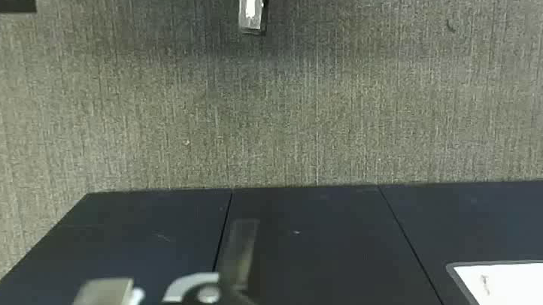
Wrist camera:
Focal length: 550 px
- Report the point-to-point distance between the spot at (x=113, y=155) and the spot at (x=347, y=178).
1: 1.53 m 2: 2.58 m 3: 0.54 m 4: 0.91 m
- 3
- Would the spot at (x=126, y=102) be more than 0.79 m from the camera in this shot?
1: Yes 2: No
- 1
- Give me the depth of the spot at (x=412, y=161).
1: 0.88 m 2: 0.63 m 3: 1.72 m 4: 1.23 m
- 4
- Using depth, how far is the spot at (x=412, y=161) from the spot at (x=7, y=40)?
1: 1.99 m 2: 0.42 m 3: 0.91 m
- 3
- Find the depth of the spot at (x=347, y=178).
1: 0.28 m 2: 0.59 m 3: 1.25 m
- 3
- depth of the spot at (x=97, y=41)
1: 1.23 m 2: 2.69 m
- 1
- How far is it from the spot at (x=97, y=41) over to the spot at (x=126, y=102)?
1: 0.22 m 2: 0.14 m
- 2
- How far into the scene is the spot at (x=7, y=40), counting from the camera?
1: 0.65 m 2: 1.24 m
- 2
